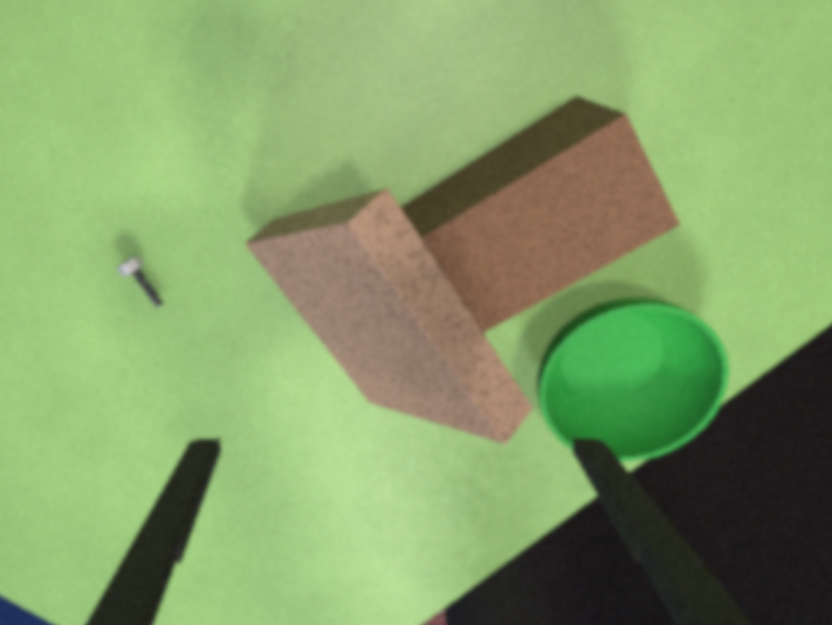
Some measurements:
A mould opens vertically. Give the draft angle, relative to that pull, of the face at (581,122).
about 0°

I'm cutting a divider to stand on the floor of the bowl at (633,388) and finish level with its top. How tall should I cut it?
about 2.7 cm

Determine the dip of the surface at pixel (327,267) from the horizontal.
about 51°

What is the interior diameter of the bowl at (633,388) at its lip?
about 7.7 cm

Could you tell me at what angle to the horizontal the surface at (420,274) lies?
about 39°

